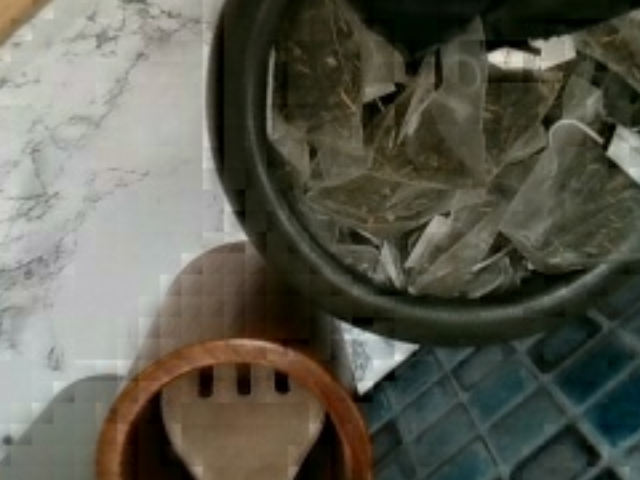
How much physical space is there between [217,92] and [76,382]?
0.710ft

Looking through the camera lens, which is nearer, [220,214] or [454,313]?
[454,313]

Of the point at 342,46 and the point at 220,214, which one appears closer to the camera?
the point at 342,46

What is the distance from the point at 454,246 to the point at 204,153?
17.0cm

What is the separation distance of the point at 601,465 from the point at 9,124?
11.46 inches

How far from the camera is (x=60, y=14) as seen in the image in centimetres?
37.3

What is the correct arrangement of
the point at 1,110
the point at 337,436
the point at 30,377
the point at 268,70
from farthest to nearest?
the point at 30,377 → the point at 1,110 → the point at 337,436 → the point at 268,70

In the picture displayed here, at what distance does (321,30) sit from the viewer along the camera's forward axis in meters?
0.247

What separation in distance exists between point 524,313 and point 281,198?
8.6 centimetres

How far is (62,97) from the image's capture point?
0.382 m

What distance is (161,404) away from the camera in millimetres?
322

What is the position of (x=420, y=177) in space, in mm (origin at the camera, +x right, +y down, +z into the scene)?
(31, -19, 255)

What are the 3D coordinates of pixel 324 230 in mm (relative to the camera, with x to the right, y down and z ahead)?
(1, -3, 264)

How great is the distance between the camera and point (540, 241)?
0.820 feet

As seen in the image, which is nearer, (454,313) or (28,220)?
(454,313)

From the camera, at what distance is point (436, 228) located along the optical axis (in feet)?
0.847

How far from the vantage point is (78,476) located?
309 mm

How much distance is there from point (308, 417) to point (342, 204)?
9.5 centimetres

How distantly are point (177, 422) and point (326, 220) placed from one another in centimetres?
10.8

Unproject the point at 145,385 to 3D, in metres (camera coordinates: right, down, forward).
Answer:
(-0.056, 0.046, 0.263)

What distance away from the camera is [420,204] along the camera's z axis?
0.257m

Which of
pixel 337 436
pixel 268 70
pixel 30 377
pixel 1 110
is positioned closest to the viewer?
pixel 268 70

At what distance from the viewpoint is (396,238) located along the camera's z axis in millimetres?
264
